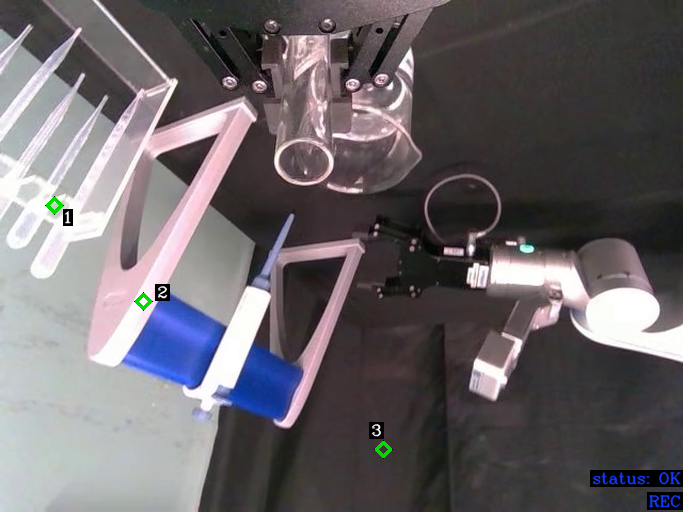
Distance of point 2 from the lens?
Roughly 34.9 cm
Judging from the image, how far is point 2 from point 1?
Roughly 9.8 cm
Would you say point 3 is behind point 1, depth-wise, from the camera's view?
Yes
